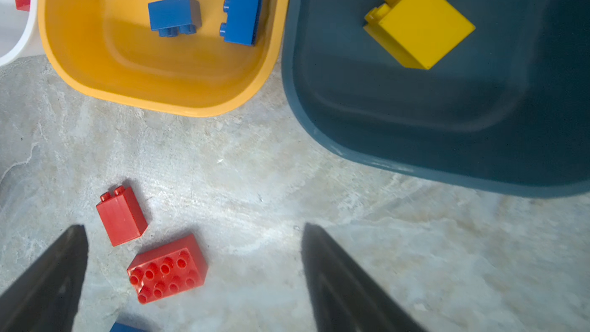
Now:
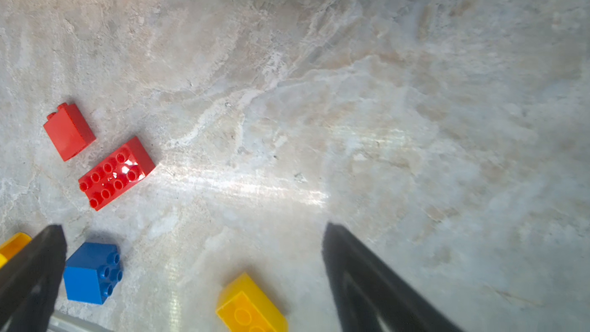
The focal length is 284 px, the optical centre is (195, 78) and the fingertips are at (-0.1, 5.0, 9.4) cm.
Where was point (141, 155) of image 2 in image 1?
[198, 257]
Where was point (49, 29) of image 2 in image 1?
[115, 108]
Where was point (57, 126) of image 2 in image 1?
[111, 208]
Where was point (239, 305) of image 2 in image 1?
out of view
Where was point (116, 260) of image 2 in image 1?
out of view
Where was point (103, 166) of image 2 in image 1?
[160, 265]
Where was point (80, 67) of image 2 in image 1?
[144, 153]
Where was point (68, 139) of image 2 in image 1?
[120, 223]
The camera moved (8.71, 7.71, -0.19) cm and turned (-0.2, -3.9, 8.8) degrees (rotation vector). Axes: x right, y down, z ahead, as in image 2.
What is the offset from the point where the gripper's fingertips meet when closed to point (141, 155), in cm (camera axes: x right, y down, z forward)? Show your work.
Match in image 1: (198, 257)
Lens distortion: small
With the camera's turn undone = (198, 257) rotated by (0.2, 3.9, -8.8) degrees = (245, 253)
Parallax in x = 245 - 141 = 104 px
Pixels from centre = 245 - 195 = 50 px
Depth = (focal length * move right - pixels from centre * move ahead) / parallax = (284 * 8.71 - 50 * (-0.19)) / 104 = (2473.64 - (-9.5)) / 104 = 2483.14 / 104 = 23.9 cm
Right of the camera: about -4.5 cm
Down from the camera: about 6.0 cm
Offset = (right, down, depth) - fingertips = (-4.5, 6.0, 23.9) - (-0.1, 5.0, 9.4) = (-4.4, 1.0, 14.5) cm
If I closed now, would that point be between the fingertips? no
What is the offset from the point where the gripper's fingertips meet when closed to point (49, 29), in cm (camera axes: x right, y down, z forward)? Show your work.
Match in image 1: (115, 108)
Lens distortion: small
With the camera's turn undone = (115, 108) rotated by (0.2, 3.9, -8.8) degrees = (141, 117)
Parallax in x = 141 - 49 = 92 px
Pixels from centre = 141 - 195 = -54 px
Depth = (focal length * move right - pixels from centre * move ahead) / parallax = (284 * 8.71 - (-54) * (-0.19)) / 92 = (2473.64 - 10.26) / 92 = 2463.38 / 92 = 26.8 cm
Right of the camera: about -13.8 cm
Down from the camera: about -4.3 cm
Offset = (right, down, depth) - fingertips = (-13.8, -4.3, 26.8) - (-0.1, 5.0, 9.4) = (-13.7, -9.3, 17.4) cm
If I closed now, would that point be between the fingertips? no
